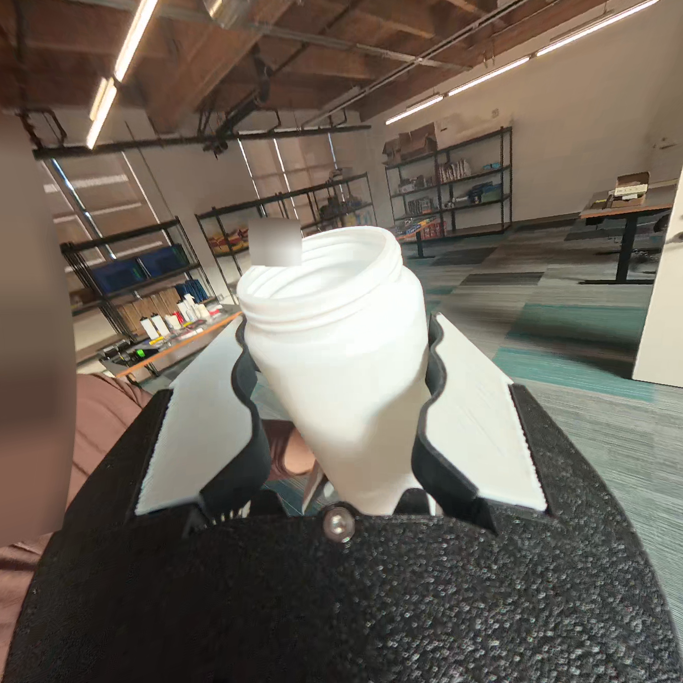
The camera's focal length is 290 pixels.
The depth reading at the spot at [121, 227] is 392 cm.
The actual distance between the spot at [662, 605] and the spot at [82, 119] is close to 536 cm.
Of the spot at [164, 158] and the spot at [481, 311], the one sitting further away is the spot at [164, 158].
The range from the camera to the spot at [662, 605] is 5 cm.
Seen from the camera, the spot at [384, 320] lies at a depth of 10 cm.
